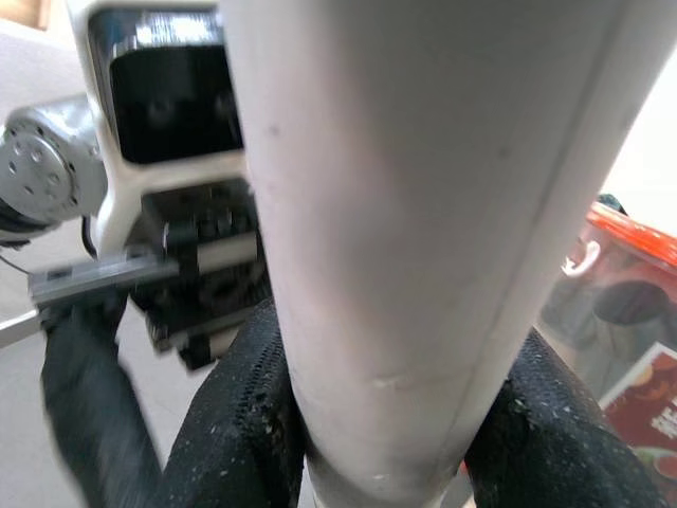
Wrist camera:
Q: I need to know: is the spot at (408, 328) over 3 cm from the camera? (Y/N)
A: Y
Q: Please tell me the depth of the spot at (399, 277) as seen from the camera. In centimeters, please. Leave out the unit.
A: 7.0
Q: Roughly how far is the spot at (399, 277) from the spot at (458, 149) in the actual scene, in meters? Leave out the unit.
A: 0.022
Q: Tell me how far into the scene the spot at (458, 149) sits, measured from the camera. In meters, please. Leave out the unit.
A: 0.060
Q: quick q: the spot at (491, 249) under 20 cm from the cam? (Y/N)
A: Y
